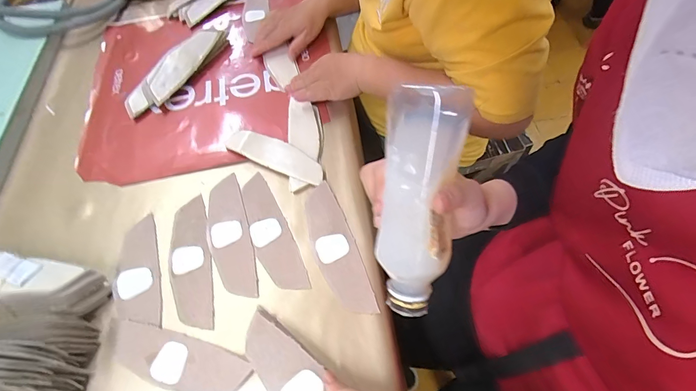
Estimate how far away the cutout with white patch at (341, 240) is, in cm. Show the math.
Edge pixels: (314, 187), (363, 314)
Physical size ≈ 17.0 cm
Size in pixels = √((363 − 314)² + (314 − 187)²) = 136 px
Focal length ≈ 360 px
Distance = focal length × physical size / size in pixels = 360 × 17.0 / 136 = 45.0 cm
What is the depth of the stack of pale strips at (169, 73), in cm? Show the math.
Edge pixels: (129, 116), (222, 30)
Physical size ≈ 21.8 cm
Size in pixels = √((222 − 129)² + (116 − 30)²) = 127 px
Distance = focal length × physical size / size in pixels = 360 × 21.8 / 127 = 61.8 cm
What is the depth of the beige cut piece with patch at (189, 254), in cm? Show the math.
Edge pixels: (194, 197), (201, 329)
Physical size ≈ 16.7 cm
Size in pixels = √((201 − 194)² + (329 − 197)²) = 132 px
Distance = focal length × physical size / size in pixels = 360 × 16.7 / 132 = 45.5 cm
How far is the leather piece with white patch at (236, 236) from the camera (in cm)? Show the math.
Edge pixels: (225, 178), (251, 298)
Physical size ≈ 16.1 cm
Size in pixels = √((251 − 225)² + (298 − 178)²) = 123 px
Distance = focal length × physical size / size in pixels = 360 × 16.1 / 123 = 47.1 cm
